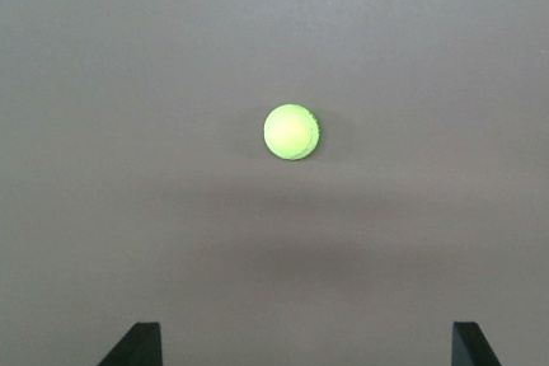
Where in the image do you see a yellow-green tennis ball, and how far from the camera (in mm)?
(291, 132), 565 millimetres
